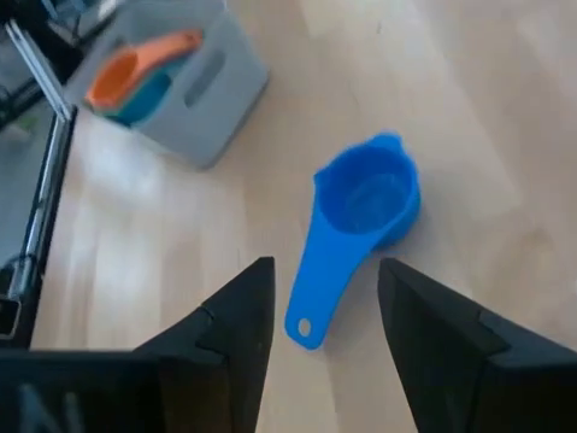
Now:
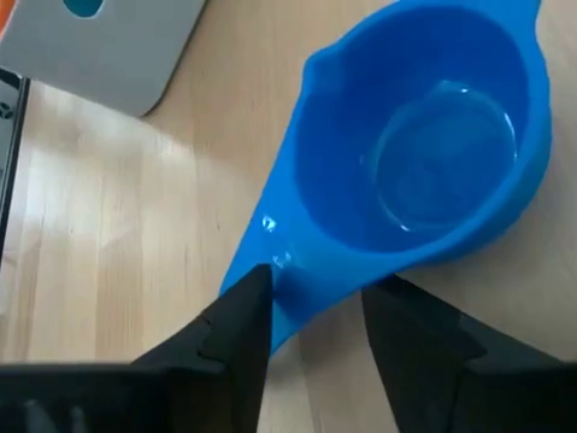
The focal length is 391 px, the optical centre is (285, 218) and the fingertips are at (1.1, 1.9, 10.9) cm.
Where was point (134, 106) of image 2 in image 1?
[201, 165]
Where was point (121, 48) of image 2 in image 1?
[204, 130]
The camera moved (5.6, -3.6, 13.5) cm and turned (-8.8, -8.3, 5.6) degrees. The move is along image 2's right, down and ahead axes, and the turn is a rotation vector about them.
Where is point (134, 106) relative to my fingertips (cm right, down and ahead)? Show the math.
Match in image 1: (201, 165)
Lens distortion: small
Corrected for the turn = (201, 165) rotated by (8.8, 8.3, -5.6) degrees = (249, 110)
Parallax in x = 249 - 134 = 115 px
Pixels from centre = 249 - 285 = -36 px
Depth = (focal length · move right - pixels from centre · move ahead) / parallax = (391 · 5.6 - (-36) · 13.5) / 115 = (2189.6 - (-486)) / 115 = 2675.6 / 115 = 23.3 cm
Right of the camera = (x - centre x) · depth / focal length = (134 - 285) · 23.3 / 391 = -9.0 cm
Down from the camera = (y - centre y) · depth / focal length = (106 - 218) · 23.3 / 391 = -6.7 cm
Offset = (right, down, depth) - fingertips = (-9.0, -6.7, 23.3) - (1.1, 1.9, 10.9) = (-10.1, -8.6, 12.4) cm
If I closed now, would that point be between the fingertips? no
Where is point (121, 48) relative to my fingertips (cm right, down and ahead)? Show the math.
Match in image 1: (204, 130)
Lens distortion: small
Corrected for the turn = (204, 130) rotated by (8.8, 8.3, -5.6) degrees = (248, 73)
Parallax in x = 248 - 121 = 127 px
Pixels from centre = 248 - 285 = -37 px
Depth = (focal length · move right - pixels from centre · move ahead) / parallax = (391 · 5.6 - (-37) · 13.5) / 127 = (2189.6 - (-499.5)) / 127 = 2689.1 / 127 = 21.2 cm
Right of the camera = (x - centre x) · depth / focal length = (121 - 285) · 21.2 / 391 = -8.9 cm
Down from the camera = (y - centre y) · depth / focal length = (48 - 218) · 21.2 / 391 = -9.2 cm
Offset = (right, down, depth) - fingertips = (-8.9, -9.2, 21.2) - (1.1, 1.9, 10.9) = (-10.0, -11.1, 10.3) cm
If I closed now, would that point be between the fingertips? no
